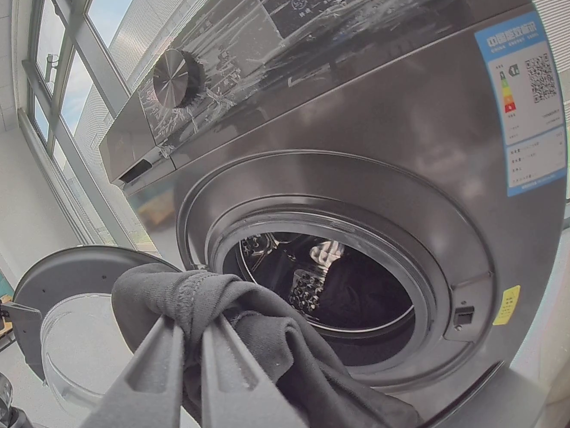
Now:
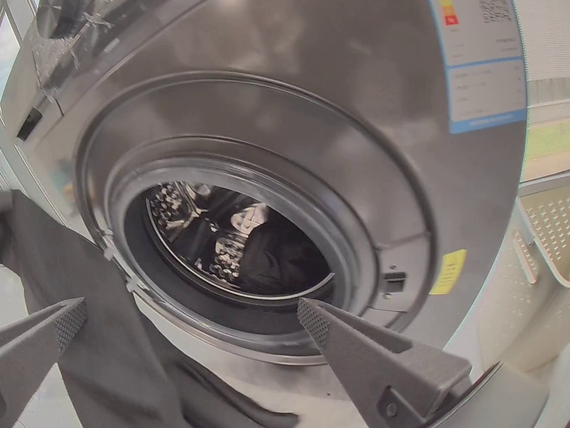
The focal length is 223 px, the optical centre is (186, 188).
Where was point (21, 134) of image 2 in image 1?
[124, 178]
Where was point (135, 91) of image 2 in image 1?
[252, 158]
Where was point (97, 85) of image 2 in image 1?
[214, 150]
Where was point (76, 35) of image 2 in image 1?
[199, 108]
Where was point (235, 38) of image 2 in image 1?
[346, 125]
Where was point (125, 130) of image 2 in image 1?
[238, 186]
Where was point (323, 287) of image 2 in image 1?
[402, 320]
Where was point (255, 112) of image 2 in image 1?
[358, 181]
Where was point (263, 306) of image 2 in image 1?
[344, 338]
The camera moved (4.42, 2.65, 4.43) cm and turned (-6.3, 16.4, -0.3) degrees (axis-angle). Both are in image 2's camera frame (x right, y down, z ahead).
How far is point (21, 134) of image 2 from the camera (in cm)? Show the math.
In image 1: (124, 178)
Lens distortion: too large to triangulate
Depth by eye ≈ 31.3 cm
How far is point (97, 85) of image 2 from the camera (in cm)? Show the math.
In image 1: (214, 150)
Lens distortion: too large to triangulate
Depth by eye ≈ 18.3 cm
